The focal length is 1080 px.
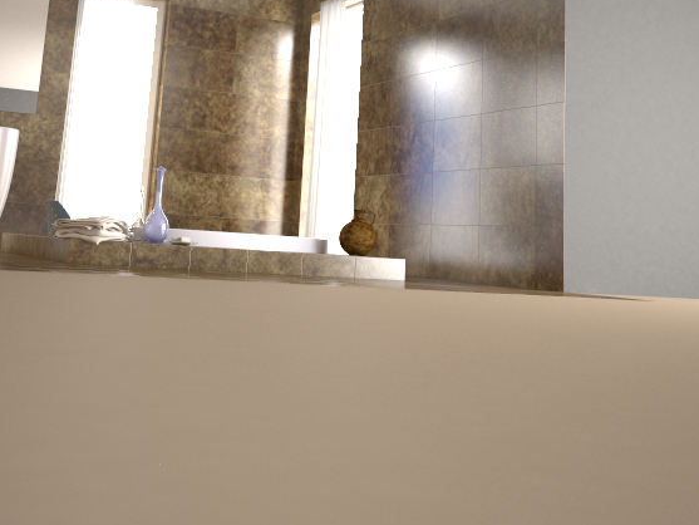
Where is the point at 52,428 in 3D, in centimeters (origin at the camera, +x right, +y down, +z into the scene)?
(-25, 14, 96)

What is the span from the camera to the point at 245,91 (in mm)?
9522

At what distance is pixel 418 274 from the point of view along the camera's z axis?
307 inches

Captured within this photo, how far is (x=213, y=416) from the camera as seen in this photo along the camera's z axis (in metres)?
1.09

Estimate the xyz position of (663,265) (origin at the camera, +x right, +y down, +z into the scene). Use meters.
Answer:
(1.85, 0.00, 6.71)

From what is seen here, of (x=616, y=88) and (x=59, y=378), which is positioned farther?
(x=616, y=88)

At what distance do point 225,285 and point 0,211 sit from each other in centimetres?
470

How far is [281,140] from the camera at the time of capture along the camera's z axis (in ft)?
31.8

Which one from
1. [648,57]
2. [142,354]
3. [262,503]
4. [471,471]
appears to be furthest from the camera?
[648,57]

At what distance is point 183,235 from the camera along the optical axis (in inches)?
243

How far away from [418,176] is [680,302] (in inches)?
93.7

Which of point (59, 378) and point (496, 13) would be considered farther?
point (496, 13)

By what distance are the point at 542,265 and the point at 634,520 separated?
230 inches

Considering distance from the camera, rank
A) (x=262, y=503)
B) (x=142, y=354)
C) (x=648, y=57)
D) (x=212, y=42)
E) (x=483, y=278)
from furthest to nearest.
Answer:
(x=212, y=42) → (x=483, y=278) → (x=648, y=57) → (x=142, y=354) → (x=262, y=503)

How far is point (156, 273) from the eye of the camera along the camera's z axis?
16.6ft

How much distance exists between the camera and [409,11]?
8.00m

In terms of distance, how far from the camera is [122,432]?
0.97m

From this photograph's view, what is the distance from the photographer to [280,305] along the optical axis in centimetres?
308

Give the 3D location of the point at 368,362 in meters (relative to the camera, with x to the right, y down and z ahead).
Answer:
(0.03, 0.14, 1.70)

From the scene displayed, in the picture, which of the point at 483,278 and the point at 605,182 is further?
the point at 483,278

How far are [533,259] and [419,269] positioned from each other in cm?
130

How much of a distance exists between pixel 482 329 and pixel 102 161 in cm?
682

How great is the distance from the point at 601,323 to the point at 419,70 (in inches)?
190
